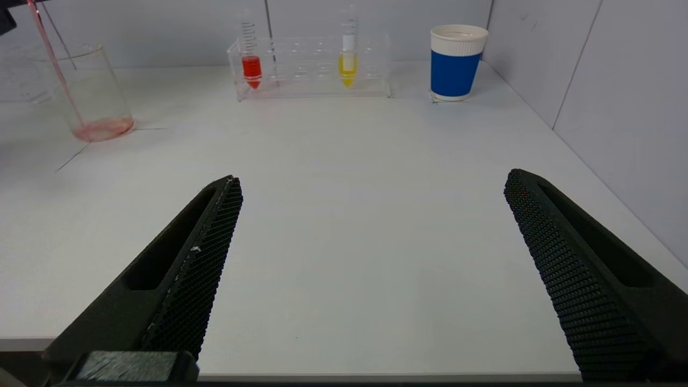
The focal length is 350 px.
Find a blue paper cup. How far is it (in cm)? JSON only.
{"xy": [457, 42], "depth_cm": 45.5}
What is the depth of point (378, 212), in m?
0.327
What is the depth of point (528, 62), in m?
0.500
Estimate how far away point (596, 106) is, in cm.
36.2
